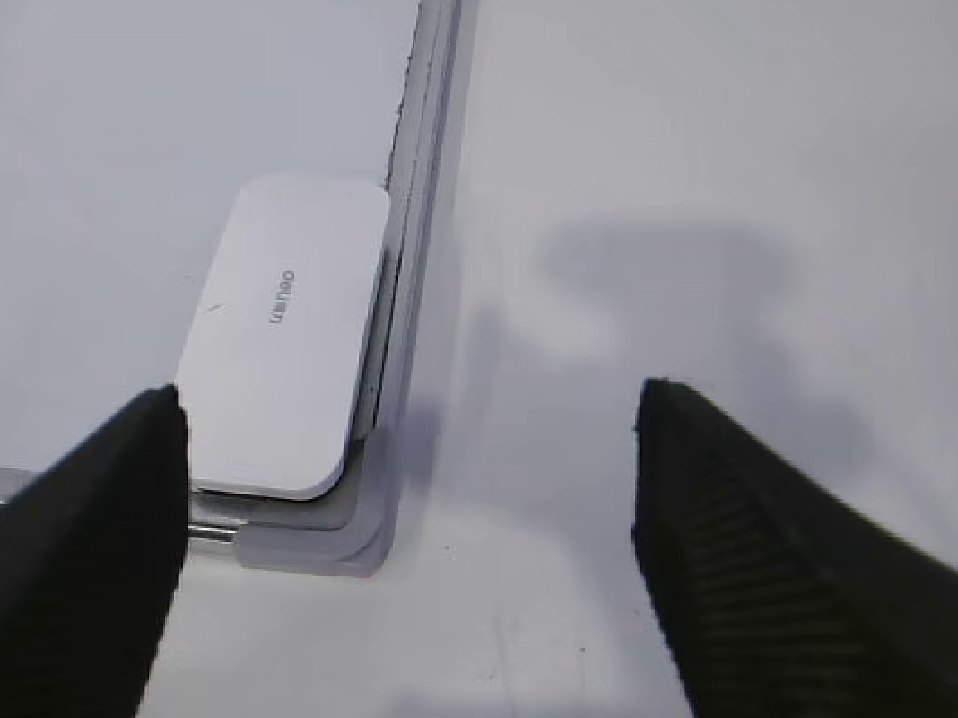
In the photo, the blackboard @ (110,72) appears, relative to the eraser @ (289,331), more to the left.
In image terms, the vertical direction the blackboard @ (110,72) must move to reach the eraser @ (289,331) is down.
